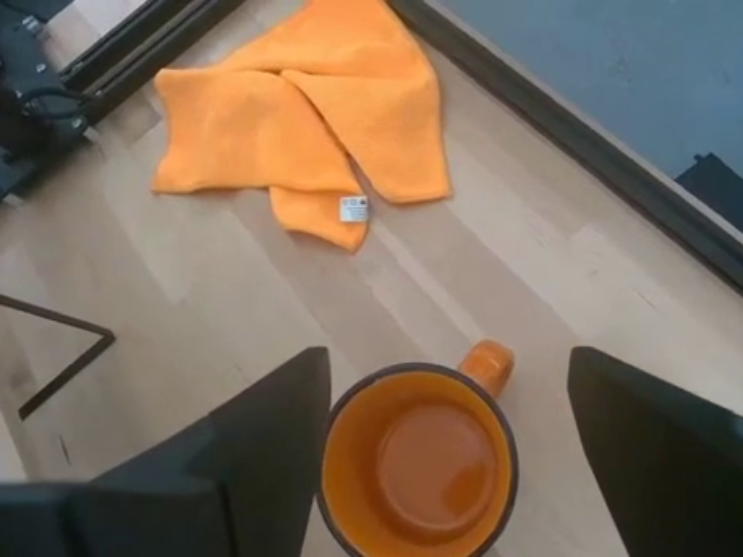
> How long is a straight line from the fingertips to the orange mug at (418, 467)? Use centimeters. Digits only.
27.2
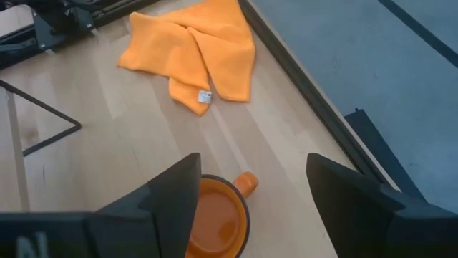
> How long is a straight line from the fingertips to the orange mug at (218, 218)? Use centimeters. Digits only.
26.4
